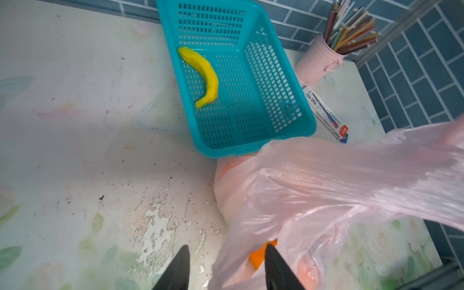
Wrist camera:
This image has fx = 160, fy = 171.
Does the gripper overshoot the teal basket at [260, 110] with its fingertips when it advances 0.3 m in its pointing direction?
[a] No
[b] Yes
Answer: a
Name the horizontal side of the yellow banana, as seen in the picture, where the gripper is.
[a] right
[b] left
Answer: a
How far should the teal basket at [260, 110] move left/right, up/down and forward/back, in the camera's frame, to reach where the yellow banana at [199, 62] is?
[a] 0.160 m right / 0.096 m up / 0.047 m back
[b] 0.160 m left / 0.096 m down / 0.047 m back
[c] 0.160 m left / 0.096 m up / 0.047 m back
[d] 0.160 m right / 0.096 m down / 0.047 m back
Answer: c
